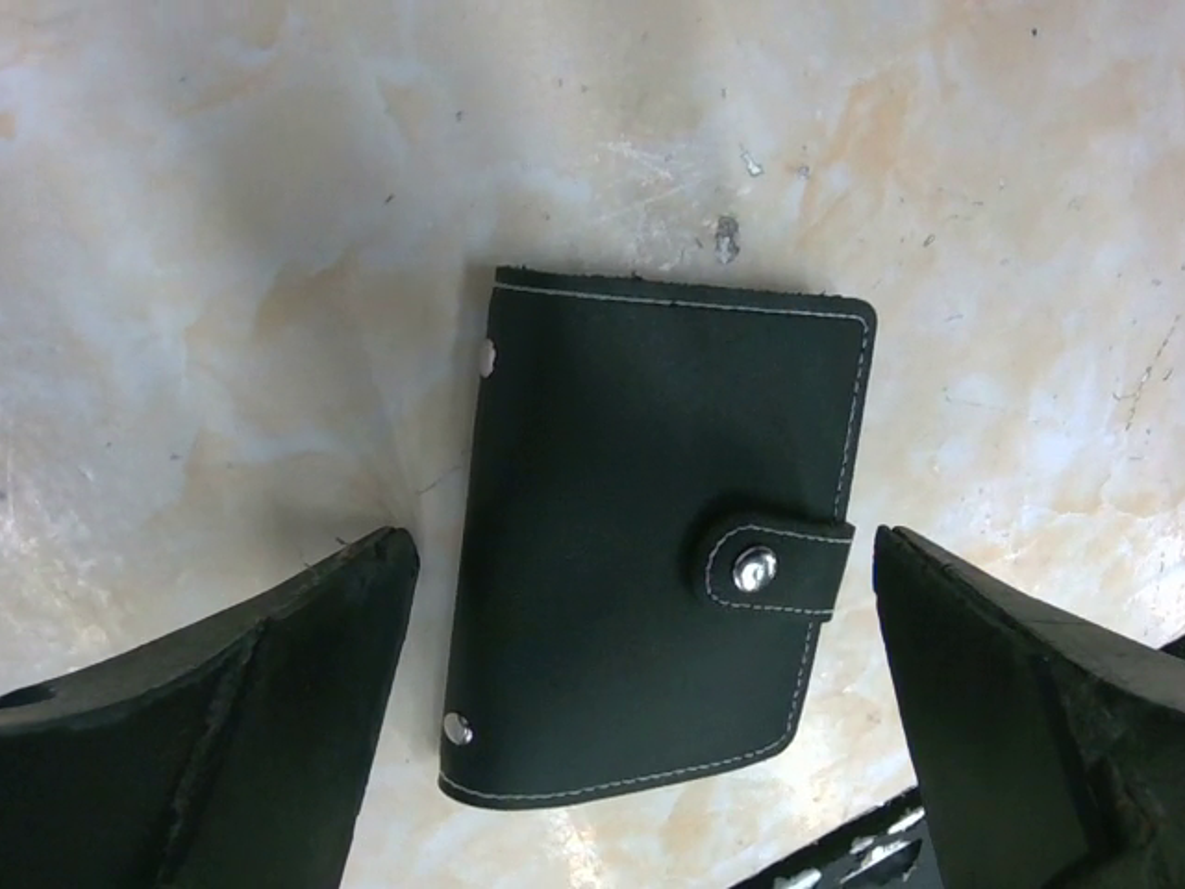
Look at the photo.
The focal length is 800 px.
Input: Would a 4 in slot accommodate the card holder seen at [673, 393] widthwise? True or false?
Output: true
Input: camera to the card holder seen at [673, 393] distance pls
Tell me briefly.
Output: In this image, the depth of the card holder seen at [673, 393] is roughly 0.146 m.
